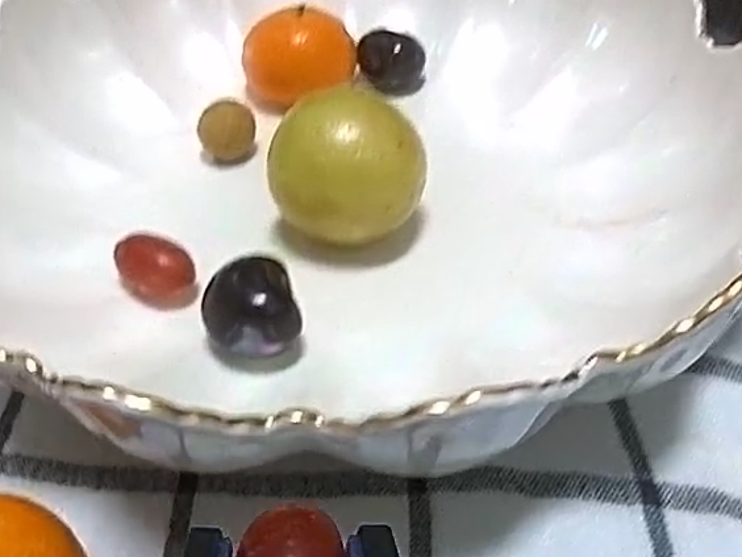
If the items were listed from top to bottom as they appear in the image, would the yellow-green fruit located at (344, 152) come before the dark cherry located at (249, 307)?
yes

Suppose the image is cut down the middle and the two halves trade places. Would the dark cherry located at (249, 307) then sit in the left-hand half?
no

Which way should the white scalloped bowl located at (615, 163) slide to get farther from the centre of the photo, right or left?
right

